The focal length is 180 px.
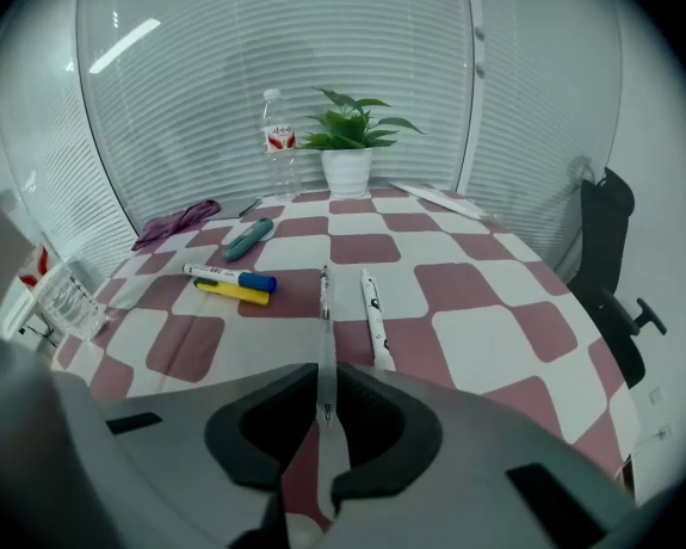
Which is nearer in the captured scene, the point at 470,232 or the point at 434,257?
the point at 434,257

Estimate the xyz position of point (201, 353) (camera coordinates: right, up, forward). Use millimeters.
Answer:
(-120, -69, 120)

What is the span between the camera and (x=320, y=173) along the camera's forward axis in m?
0.42

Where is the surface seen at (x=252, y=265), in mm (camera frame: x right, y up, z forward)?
(-112, 11, 207)

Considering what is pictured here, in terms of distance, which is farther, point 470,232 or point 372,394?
point 470,232

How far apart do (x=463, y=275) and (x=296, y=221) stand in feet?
0.84

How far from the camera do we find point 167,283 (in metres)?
0.19

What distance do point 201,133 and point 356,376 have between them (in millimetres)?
594

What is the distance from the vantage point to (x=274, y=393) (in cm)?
6.9

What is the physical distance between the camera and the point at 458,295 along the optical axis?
16.3 centimetres

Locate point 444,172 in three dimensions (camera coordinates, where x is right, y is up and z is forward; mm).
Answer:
(298, 295, 450)

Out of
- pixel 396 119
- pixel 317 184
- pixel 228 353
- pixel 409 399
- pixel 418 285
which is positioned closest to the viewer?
pixel 409 399

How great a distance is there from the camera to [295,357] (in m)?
0.12

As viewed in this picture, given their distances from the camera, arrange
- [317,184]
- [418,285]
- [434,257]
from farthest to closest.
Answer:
[317,184]
[434,257]
[418,285]

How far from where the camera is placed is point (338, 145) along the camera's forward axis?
28.2 cm

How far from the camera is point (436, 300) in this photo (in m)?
0.16

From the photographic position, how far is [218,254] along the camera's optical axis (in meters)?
0.23

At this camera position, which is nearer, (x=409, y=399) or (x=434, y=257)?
(x=409, y=399)

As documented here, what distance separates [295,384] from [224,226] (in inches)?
13.35

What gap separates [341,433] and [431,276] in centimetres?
16.4

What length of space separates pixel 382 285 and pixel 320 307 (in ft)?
0.21

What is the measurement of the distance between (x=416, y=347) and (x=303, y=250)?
17.0 centimetres

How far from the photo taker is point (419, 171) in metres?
0.45
